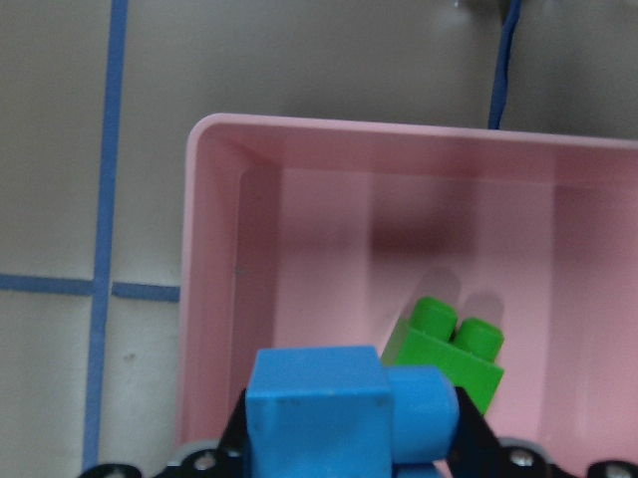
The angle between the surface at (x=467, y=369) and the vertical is 86 degrees.
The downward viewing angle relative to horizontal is 86 degrees.
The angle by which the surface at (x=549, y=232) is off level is 0 degrees.
